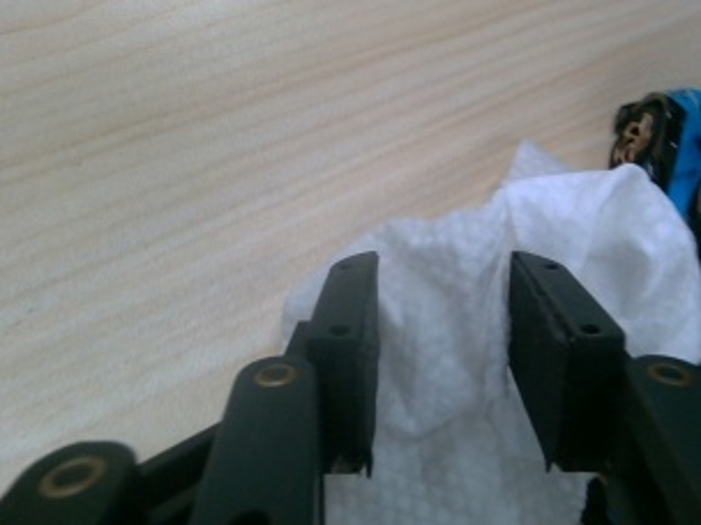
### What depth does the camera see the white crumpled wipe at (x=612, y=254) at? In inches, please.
about 3.5 in

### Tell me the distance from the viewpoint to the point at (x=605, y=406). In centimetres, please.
about 6.4 cm

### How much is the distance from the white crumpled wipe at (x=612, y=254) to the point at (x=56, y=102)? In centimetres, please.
about 13.0 cm

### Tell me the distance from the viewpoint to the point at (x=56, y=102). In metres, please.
about 0.126 m

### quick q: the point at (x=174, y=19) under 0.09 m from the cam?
no

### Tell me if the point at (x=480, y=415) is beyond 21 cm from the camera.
no

